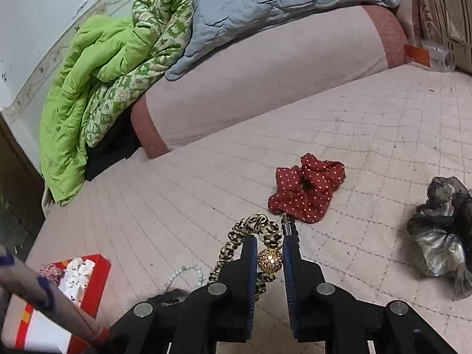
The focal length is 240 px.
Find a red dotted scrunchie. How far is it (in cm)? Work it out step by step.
Location: (306, 192)
Edges: (275, 179), (333, 195)
Apparent size = √((333 − 275)² + (195 − 179)²) = 60 px
Actual size ≈ 7.1 cm
Distance from the camera = focal length × actual size ÷ apparent size = 240 × 7.1 ÷ 60 = 28.4 cm
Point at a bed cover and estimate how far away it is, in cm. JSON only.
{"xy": [388, 129], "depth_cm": 33.0}
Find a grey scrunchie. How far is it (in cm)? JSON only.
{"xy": [459, 243], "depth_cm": 13.9}
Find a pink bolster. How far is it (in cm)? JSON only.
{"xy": [263, 74], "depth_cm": 53.2}
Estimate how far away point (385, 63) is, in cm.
50.9
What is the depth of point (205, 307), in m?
0.065
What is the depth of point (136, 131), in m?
0.619
